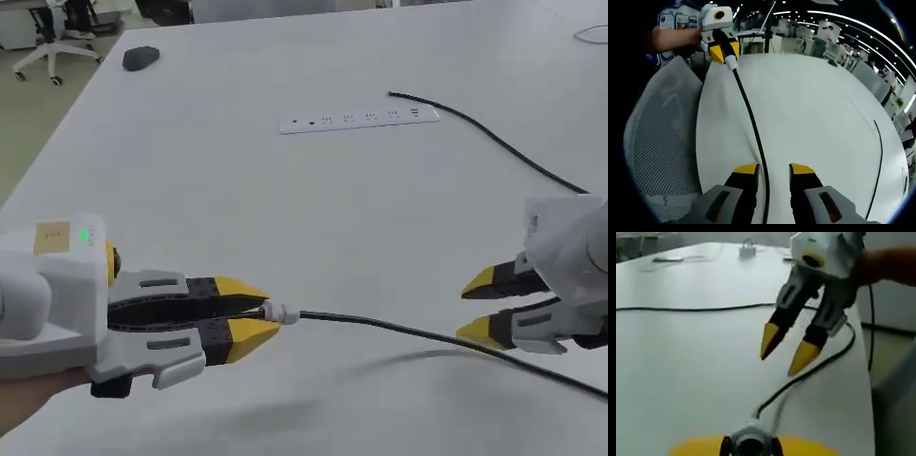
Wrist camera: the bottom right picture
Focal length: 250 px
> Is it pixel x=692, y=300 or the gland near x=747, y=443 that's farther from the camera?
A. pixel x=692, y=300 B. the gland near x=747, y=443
A. pixel x=692, y=300
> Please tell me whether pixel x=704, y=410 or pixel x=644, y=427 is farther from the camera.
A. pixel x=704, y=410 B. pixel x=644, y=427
A. pixel x=704, y=410
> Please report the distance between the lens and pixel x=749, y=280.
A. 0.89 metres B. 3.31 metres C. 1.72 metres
A. 0.89 metres
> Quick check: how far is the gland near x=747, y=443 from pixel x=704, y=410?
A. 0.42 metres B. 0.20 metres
B. 0.20 metres
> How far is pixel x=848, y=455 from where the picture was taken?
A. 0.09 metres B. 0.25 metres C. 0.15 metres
B. 0.25 metres
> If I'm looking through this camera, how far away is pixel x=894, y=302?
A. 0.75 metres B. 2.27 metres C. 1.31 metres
B. 2.27 metres
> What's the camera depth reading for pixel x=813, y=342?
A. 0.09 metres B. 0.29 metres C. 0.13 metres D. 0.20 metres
B. 0.29 metres
